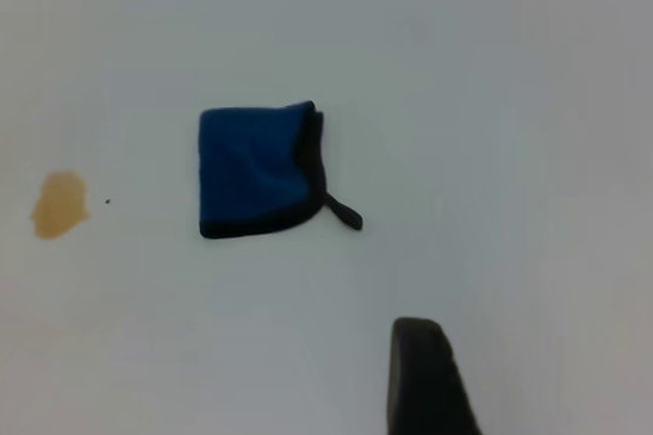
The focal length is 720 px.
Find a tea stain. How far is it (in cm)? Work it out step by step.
Position in the image: (61, 206)
Endpoints: (35, 208), (84, 201)
Apparent size = sqrt((84 - 35)^2 + (208 - 201)^2) = 49 px
Physical size ≈ 4.3 cm
Distance from the camera = focal length * physical size / apparent size = 720 * 4.3 / 49 = 63.2 cm
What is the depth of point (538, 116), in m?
0.601
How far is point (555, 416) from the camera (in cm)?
46.2
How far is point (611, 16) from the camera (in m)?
0.653
